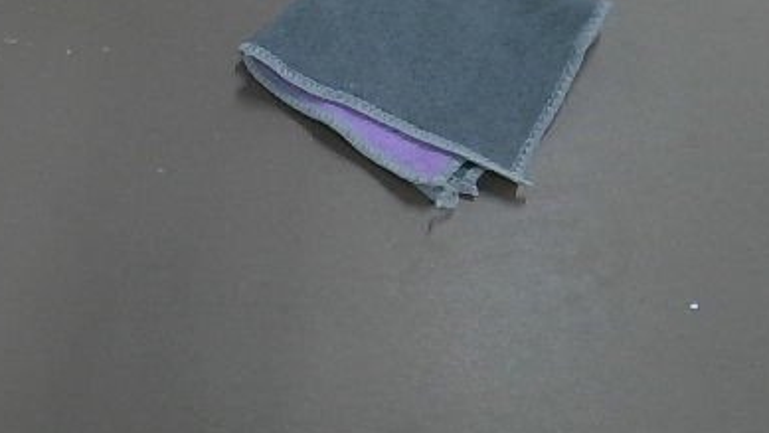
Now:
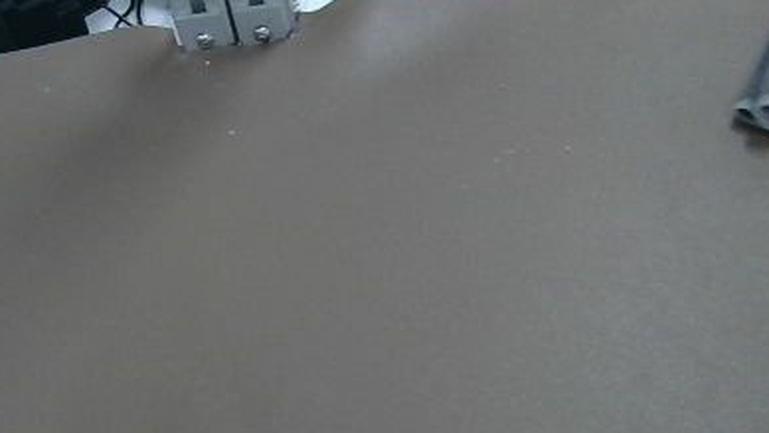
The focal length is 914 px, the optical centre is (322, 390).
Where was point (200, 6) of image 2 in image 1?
out of view
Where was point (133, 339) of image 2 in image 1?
out of view
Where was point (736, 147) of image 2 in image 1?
[228, 94]
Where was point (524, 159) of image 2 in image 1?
[22, 57]
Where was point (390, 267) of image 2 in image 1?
out of view
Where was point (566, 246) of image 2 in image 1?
[14, 166]
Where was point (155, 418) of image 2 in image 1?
out of view
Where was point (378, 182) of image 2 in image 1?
out of view
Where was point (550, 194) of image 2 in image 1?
[27, 104]
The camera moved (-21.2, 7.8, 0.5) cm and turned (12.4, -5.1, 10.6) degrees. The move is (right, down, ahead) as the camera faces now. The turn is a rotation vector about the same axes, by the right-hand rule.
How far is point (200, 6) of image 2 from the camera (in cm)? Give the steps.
In image 1: out of view, so can't triangulate
Estimated depth ≈ 50.7 cm
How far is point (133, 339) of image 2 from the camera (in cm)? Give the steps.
In image 1: out of view, so can't triangulate
Estimated depth ≈ 41.5 cm
